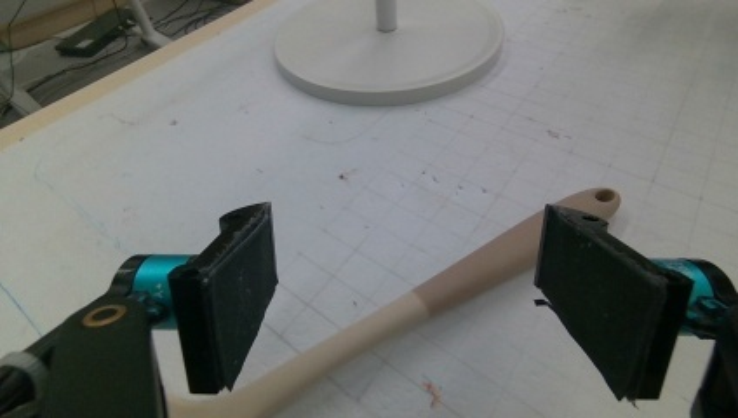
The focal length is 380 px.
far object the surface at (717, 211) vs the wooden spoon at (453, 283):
the surface at (717, 211)
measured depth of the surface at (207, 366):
70 millimeters
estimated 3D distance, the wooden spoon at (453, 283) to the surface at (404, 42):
238 millimeters
